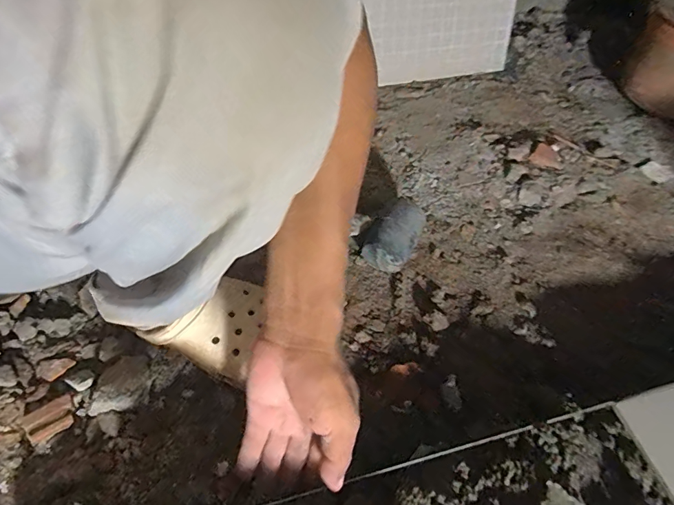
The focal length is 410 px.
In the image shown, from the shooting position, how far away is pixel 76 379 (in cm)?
44.0

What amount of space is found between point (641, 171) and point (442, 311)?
452mm

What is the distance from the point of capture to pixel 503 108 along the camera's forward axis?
2.540 ft

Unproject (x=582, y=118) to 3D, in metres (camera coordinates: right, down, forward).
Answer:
(0.451, -0.245, 0.763)

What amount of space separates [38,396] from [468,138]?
2.298 feet

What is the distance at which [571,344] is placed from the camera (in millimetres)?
487

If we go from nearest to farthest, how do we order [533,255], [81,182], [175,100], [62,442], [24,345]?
[175,100], [81,182], [62,442], [24,345], [533,255]

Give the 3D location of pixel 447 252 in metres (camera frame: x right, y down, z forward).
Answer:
(0.155, 0.000, 0.579)

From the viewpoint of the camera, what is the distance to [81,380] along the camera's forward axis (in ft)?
1.44

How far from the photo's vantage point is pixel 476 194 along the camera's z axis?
0.65 meters

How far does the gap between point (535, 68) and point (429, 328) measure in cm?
63.1

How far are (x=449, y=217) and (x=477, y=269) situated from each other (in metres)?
0.10

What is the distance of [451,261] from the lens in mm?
570

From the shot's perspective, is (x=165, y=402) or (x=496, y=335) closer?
(x=165, y=402)

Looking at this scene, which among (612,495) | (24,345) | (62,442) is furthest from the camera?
(24,345)

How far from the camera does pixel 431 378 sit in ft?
1.48

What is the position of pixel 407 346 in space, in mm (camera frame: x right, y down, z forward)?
(83, 111, 487)

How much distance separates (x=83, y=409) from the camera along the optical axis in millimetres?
424

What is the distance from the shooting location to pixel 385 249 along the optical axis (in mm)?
518

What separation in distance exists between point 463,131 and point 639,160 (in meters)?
0.29

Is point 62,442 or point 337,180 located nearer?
point 337,180

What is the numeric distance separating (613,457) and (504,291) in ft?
0.71

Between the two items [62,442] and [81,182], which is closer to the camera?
[81,182]
